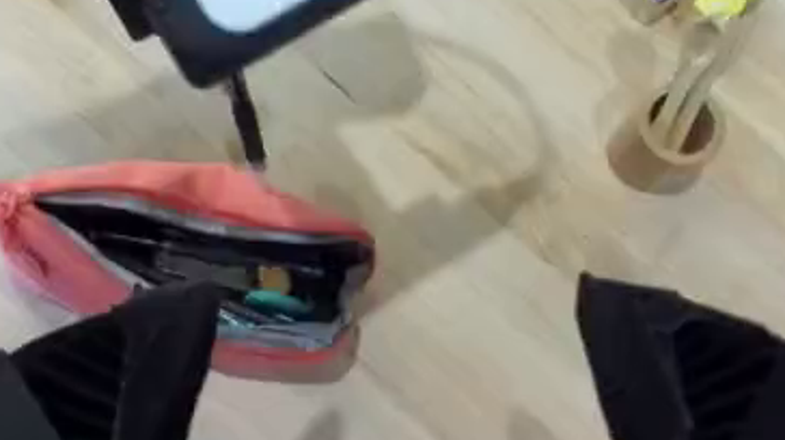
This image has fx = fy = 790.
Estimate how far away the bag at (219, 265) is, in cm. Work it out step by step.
True size ≈ 20.3 cm
Edge pixels: (13, 181), (354, 321)
Apparent size = √((354 − 13)² + (321 − 181)²) = 369 px
Depth = focal length × true size ÷ apparent size = 790 × 20.3 ÷ 369 = 43.5 cm
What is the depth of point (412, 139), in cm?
54.5
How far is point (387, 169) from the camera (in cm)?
53.8
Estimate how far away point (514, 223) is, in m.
0.538
